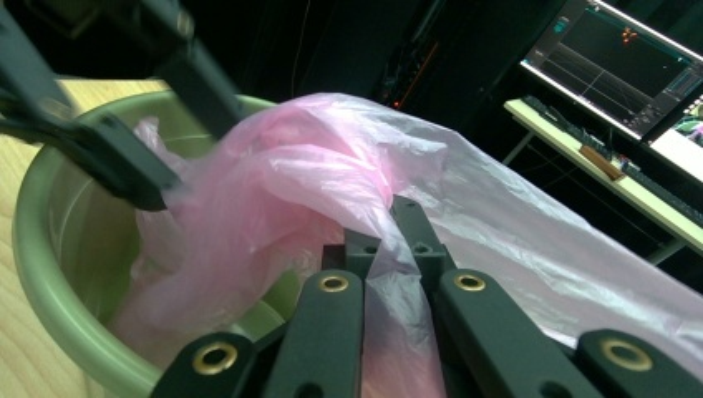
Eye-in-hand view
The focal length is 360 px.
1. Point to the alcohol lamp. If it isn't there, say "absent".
absent
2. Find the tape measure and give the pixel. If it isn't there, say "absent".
absent
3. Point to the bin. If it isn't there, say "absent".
[33, 249]
